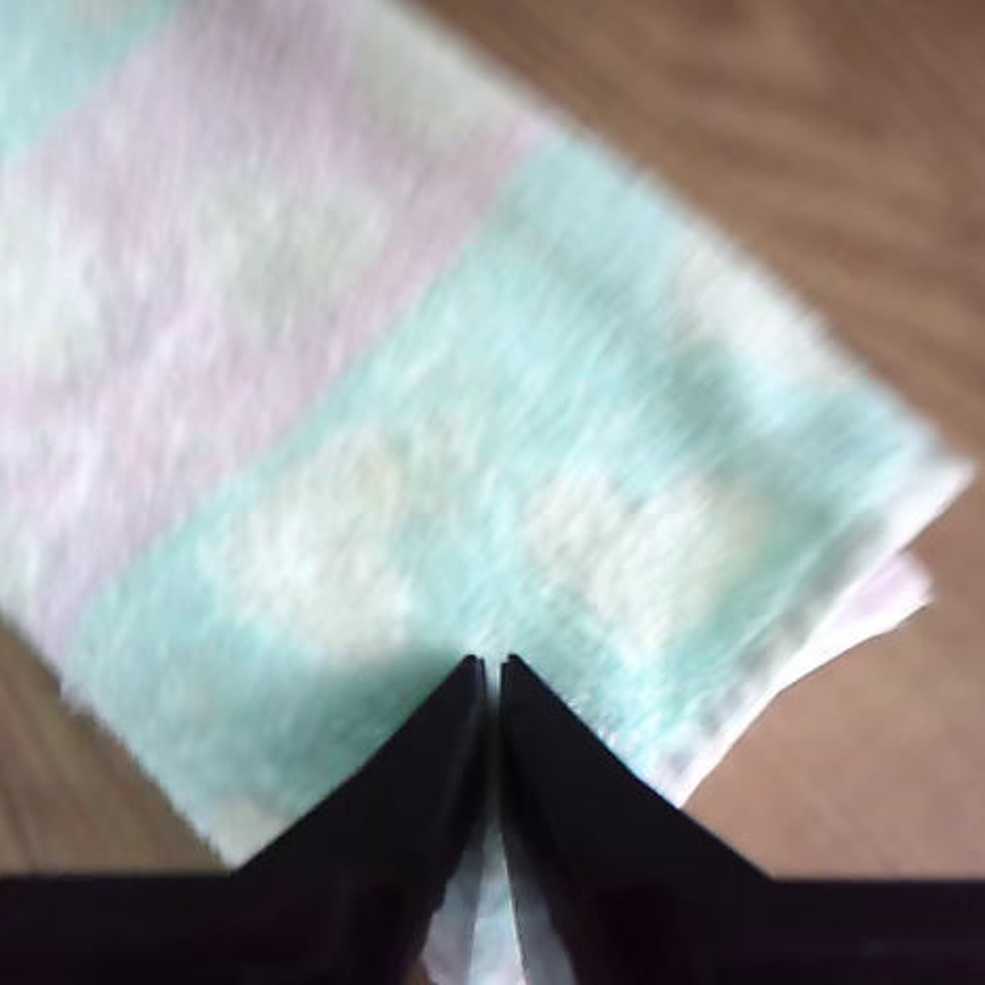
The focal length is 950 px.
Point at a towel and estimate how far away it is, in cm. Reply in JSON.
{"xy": [318, 396], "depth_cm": 16.0}
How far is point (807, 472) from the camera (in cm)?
14.8
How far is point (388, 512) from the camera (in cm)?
15.2
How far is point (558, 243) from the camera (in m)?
0.166
